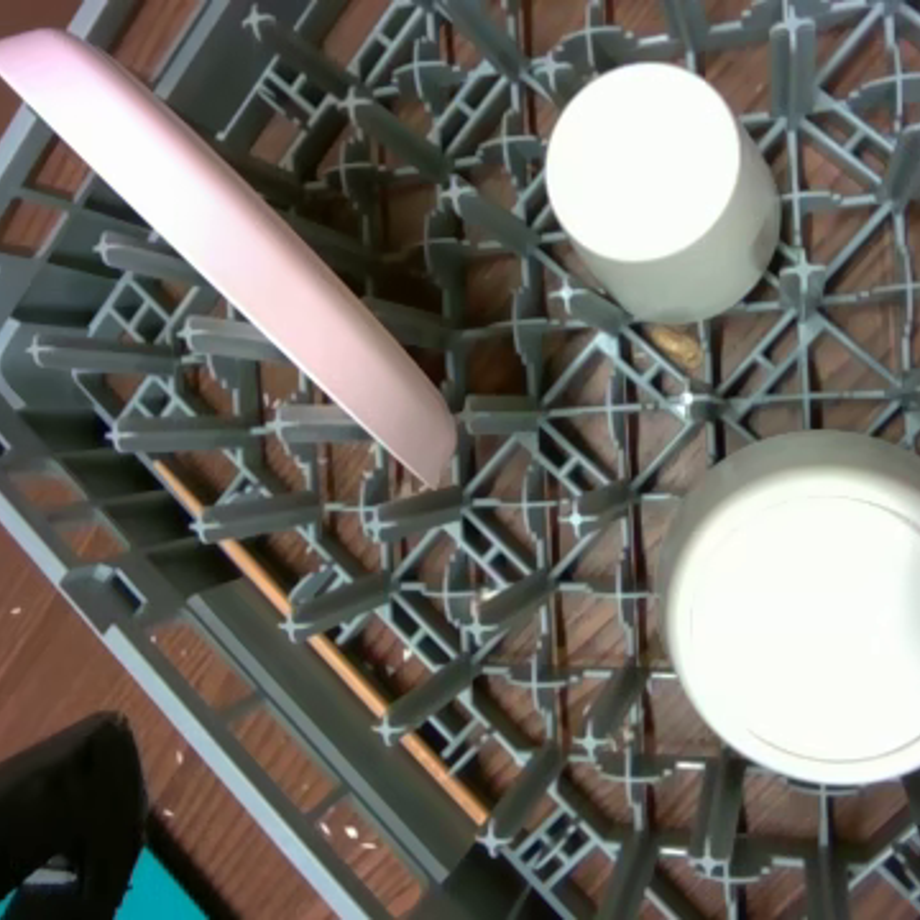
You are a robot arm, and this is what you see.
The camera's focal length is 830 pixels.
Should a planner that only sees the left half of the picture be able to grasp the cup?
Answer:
no
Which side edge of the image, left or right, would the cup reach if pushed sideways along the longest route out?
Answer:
left
